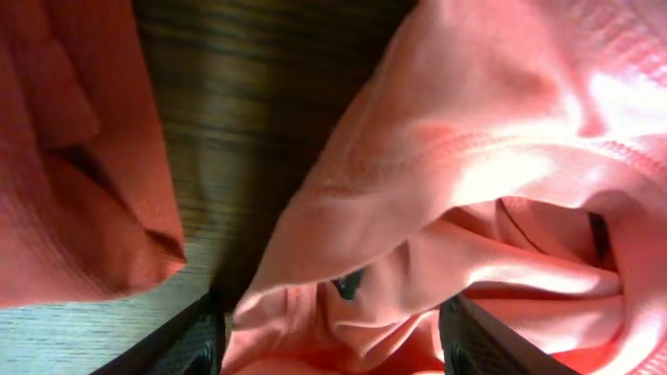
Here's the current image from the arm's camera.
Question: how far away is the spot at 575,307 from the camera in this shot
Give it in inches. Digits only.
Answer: 3.5

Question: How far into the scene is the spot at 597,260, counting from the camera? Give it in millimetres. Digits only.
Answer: 90

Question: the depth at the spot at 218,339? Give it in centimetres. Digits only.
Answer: 9.1

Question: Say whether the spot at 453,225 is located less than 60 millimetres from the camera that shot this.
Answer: no

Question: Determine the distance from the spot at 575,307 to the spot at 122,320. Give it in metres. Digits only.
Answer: 0.126

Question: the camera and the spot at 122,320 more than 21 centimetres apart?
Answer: no

